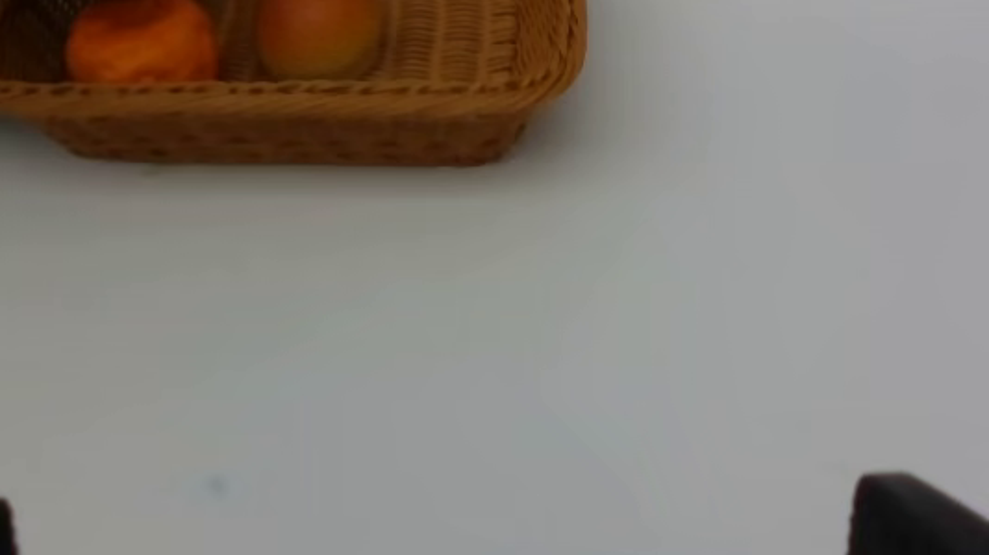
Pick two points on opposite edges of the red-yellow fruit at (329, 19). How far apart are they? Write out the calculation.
Real span ≈ 6.4 cm
Endpoints: (258, 19), (382, 19)
Span in the image = 382 - 258 = 124 px
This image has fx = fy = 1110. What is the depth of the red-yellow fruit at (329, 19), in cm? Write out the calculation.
Distance = focal length × real span / span in the image = 1110 × 6.4 / 124 = 57.3 cm
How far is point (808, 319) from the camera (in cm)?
46.7
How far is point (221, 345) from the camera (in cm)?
48.8
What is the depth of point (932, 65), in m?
0.570
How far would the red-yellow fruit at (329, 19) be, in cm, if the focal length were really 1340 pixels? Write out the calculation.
Distance = focal length × real span / span in the image = 1340 × 6.4 / 124 = 69.2 cm
